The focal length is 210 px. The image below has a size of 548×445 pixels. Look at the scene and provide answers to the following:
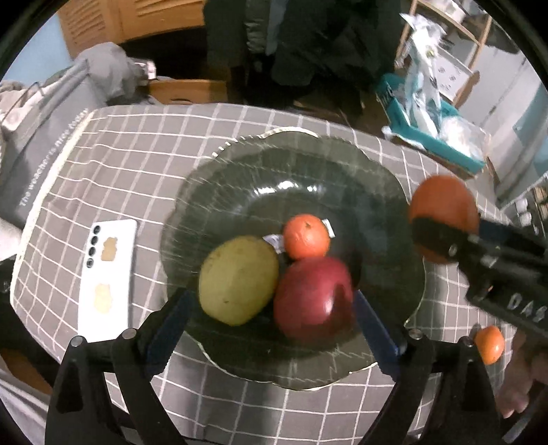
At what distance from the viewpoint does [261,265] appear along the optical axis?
163 millimetres

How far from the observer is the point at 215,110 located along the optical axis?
0.889ft

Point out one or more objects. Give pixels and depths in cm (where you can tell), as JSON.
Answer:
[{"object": "white phone", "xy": [107, 273], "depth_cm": 17.5}, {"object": "small tangerine", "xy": [306, 236], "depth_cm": 18.2}, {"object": "dark glass bowl", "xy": [377, 190]}, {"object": "yellow-green mango", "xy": [238, 280], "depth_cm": 15.1}, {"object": "small white sticker", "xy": [275, 242]}, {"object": "red apple", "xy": [312, 297], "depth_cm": 13.4}]

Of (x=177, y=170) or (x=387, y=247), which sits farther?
(x=177, y=170)

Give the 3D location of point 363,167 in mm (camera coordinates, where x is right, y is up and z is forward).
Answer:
(98, 61, 214)

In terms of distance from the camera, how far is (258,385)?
151mm

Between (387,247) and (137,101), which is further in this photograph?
(137,101)

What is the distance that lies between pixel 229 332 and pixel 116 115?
15.03 inches

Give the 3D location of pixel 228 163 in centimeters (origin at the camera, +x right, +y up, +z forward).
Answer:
(-4.6, 6.1, 20.9)

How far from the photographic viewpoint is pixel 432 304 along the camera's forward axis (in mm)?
181

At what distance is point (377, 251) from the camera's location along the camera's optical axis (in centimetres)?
20.4

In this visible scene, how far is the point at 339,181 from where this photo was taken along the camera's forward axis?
0.230 metres

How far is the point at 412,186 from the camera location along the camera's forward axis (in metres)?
0.245

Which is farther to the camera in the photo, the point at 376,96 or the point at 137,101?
the point at 137,101

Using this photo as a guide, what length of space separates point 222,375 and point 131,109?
40.0 cm

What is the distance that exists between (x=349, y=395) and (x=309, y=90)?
907 millimetres

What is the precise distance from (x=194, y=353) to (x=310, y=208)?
19.3 cm

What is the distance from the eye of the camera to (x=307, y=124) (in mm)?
274
